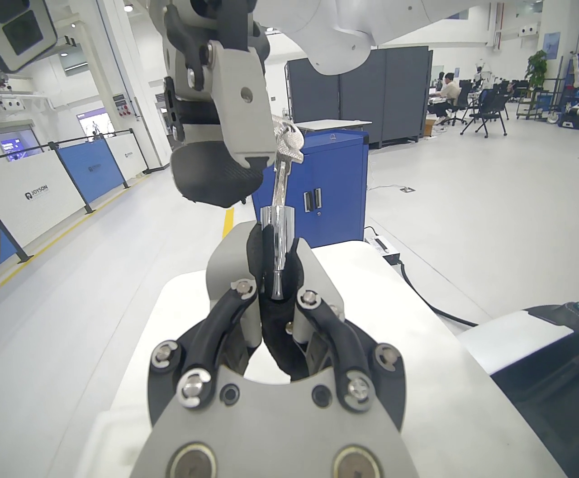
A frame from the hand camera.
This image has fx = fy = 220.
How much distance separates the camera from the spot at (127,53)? 429 cm
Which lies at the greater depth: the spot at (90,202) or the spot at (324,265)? The spot at (90,202)
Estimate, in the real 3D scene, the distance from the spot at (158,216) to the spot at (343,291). 299 cm
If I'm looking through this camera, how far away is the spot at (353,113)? 375 cm
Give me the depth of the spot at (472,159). 291 cm
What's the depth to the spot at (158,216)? 287 cm
